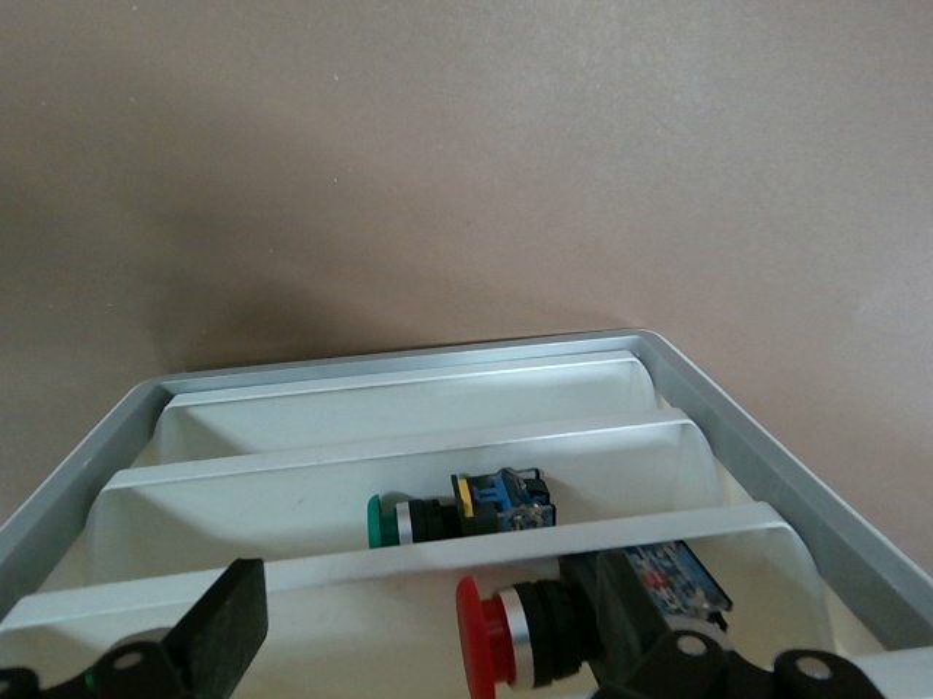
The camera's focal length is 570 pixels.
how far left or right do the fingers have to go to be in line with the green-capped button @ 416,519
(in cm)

Maybe 1.2cm left.

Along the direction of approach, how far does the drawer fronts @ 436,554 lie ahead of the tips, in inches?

0.7in from the fingertips.

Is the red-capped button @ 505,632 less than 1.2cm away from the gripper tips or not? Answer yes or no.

no

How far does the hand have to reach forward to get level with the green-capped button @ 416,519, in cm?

Estimated 6.0cm.

